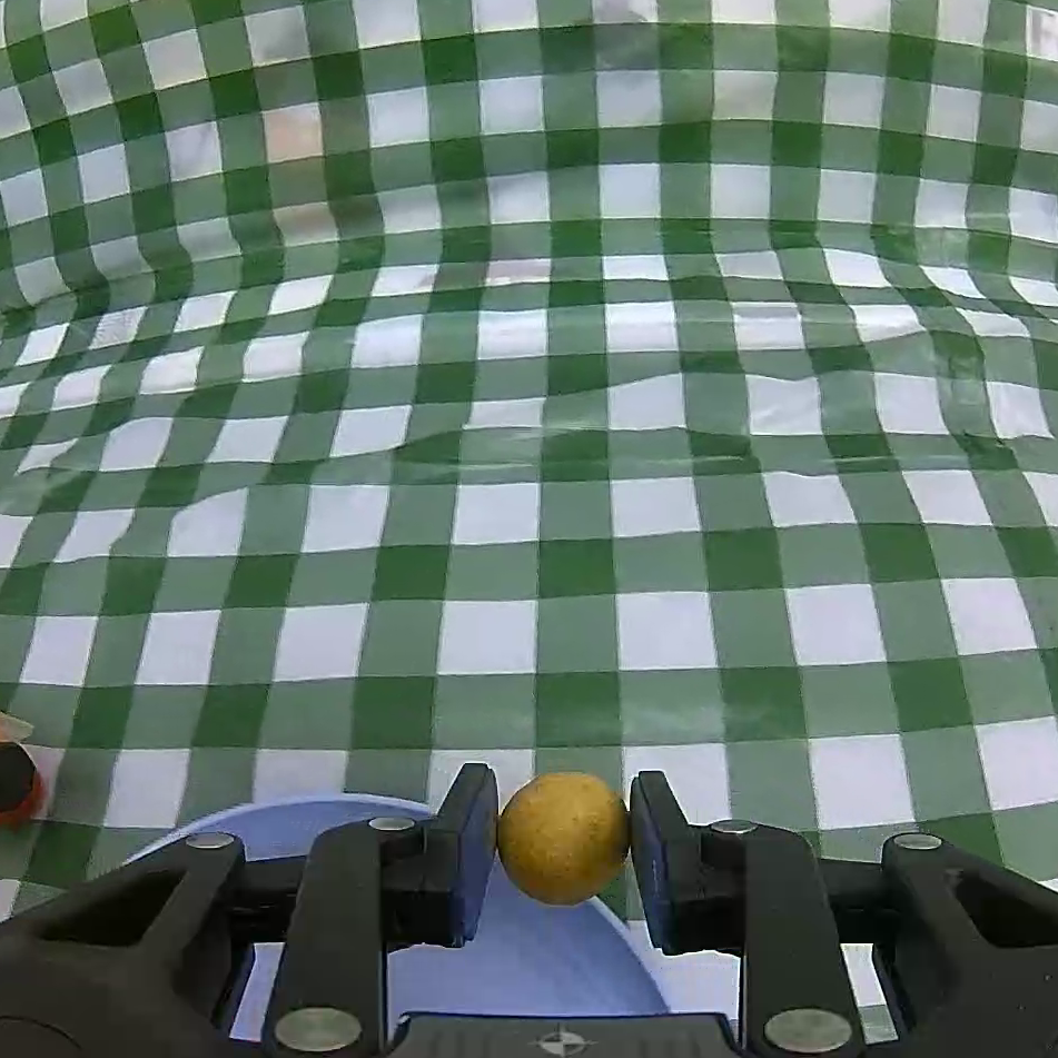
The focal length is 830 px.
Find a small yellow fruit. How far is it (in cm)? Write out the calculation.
Location: (562, 829)
Endpoints: (562, 773), (562, 905)
Span in pixels = 905 - 773 = 132 px
Actual span: about 2.2 cm
Depth = focal length * actual span / span in pixels = 830 * 2.2 / 132 = 13.8 cm
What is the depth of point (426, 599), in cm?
30.1
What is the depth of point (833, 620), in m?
0.287
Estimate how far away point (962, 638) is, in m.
0.278
